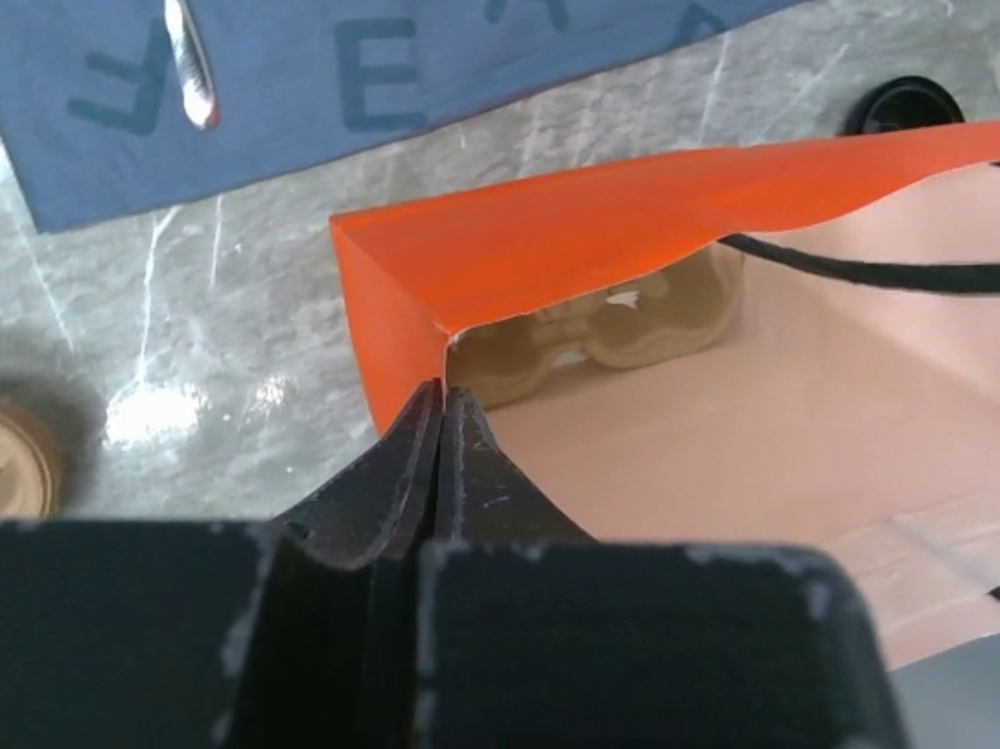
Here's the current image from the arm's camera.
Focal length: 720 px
(1) For a person standing where the camera is and facing the same way, which hand, right or left, is farther from the fork seen at x=209, y=105?
Solution: Right
(2) In the picture, is moving to the fork seen at x=209, y=105 from the centre a move away from or towards the right edge?
Solution: Away from
